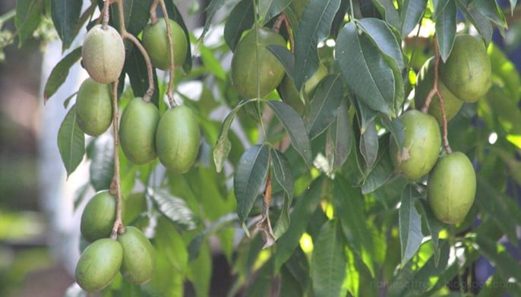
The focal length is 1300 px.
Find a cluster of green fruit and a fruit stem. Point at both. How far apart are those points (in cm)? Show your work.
Cluster of green fruit: at (428, 136), depth ≈ 119.9 cm
Fruit stem: at (117, 175), depth ≈ 117.5 cm
Difference in the image plane ≈ 28.7 cm
Depth difference = 119.9 - 117.5 = 2.4 cm
Total distance = √(difference in the image plane² + depth difference²) = √(28.7² + 2.4²) = 28.8 cm
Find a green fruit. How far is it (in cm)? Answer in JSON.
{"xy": [452, 187], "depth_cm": 120.4}
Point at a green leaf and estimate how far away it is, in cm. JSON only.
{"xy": [365, 70], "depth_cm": 113.4}
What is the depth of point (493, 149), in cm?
158.3
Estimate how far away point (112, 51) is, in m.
1.14
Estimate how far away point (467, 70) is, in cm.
122.1
